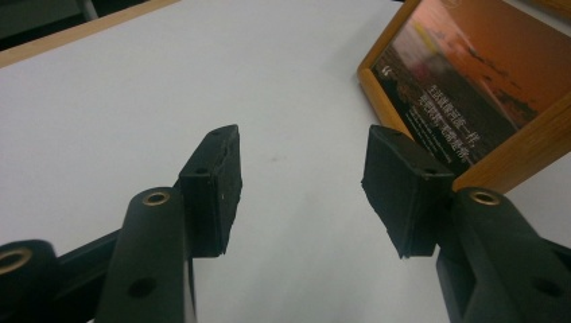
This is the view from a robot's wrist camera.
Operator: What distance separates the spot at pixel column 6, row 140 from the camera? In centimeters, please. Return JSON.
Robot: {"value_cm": 22.0}
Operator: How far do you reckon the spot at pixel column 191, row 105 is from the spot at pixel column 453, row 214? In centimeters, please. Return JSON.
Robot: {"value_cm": 23.2}
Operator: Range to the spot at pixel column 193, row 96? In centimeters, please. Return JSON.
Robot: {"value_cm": 27.0}
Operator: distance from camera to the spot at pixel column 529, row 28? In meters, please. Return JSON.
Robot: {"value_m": 0.164}
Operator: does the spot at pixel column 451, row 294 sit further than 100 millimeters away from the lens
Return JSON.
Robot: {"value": false}
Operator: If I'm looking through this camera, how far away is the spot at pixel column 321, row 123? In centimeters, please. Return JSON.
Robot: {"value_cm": 24.8}
